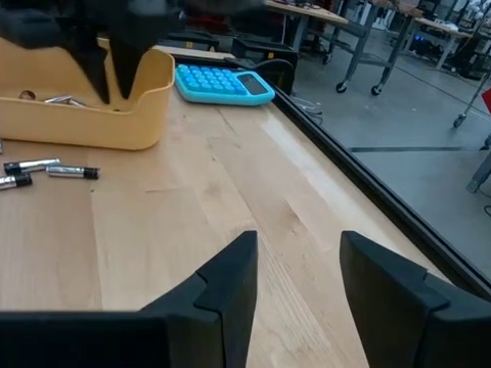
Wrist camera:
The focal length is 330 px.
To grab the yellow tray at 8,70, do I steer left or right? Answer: left
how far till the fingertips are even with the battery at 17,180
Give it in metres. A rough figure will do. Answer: about 0.17m
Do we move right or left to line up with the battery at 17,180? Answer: left
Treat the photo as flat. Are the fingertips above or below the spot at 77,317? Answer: above
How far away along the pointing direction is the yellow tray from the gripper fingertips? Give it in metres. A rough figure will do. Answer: about 0.30m
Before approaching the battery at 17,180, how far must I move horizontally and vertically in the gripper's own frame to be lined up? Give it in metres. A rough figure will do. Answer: left by 0.23m / down by 0.04m
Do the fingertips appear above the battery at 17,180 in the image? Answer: no
